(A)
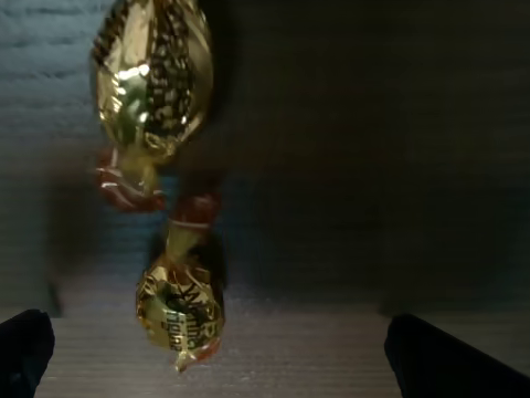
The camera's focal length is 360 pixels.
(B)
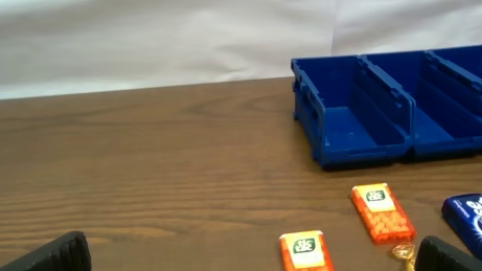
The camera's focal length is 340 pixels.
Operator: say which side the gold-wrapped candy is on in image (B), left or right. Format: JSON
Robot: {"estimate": "right"}
